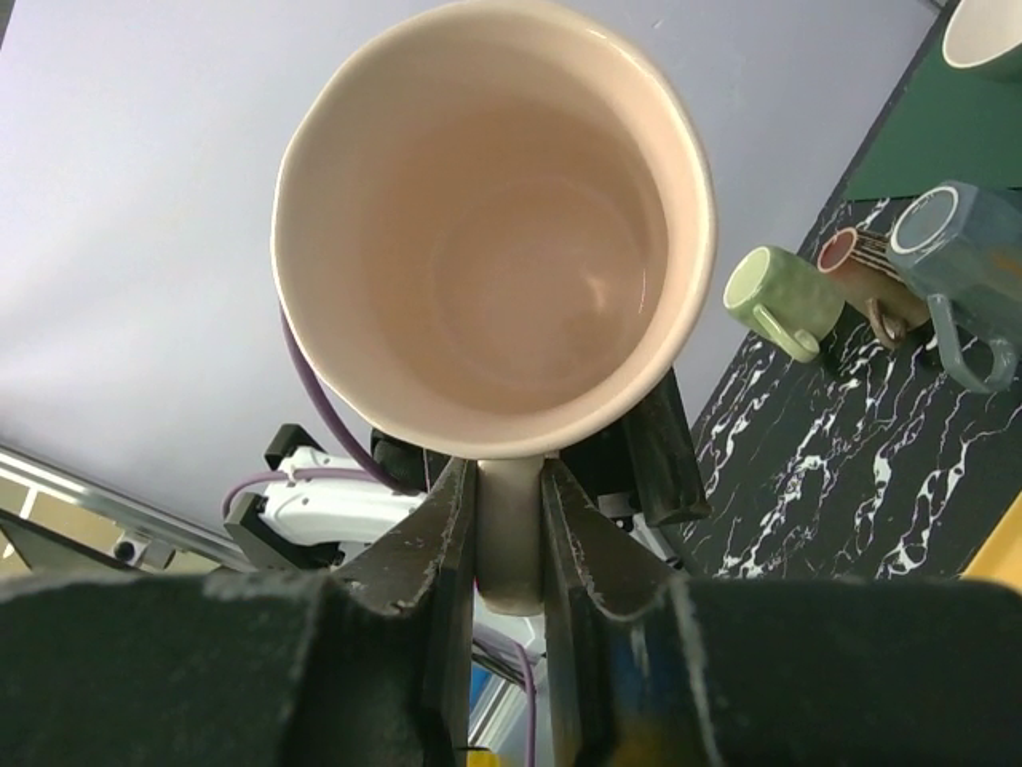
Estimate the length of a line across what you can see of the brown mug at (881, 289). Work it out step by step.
Real size ≈ 10.0 cm
Endpoints: (835, 234), (914, 328)
Size in pixels = √((914 − 835)² + (328 − 234)²) = 123 px
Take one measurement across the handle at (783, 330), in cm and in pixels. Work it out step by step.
Real size ≈ 7.4 cm
Endpoints: (754, 307), (815, 356)
Size in pixels = √((815 − 754)² + (356 − 307)²) = 78 px
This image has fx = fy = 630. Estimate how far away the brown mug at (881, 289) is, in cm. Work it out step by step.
Distance = focal length × real size ÷ size in pixels = 630 × 10.0 ÷ 123 = 51.2 cm
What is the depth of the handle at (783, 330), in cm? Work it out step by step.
Distance = focal length × real size ÷ size in pixels = 630 × 7.4 ÷ 78 = 59.8 cm
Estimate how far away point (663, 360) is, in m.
0.11
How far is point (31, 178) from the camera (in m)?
0.70
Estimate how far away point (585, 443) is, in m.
0.24
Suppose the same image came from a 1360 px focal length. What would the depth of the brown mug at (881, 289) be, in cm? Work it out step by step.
Distance = focal length × real size ÷ size in pixels = 1360 × 10.0 ÷ 123 = 110.6 cm
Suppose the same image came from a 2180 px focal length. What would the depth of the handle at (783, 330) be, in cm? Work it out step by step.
Distance = focal length × real size ÷ size in pixels = 2180 × 7.4 ÷ 78 = 206.8 cm
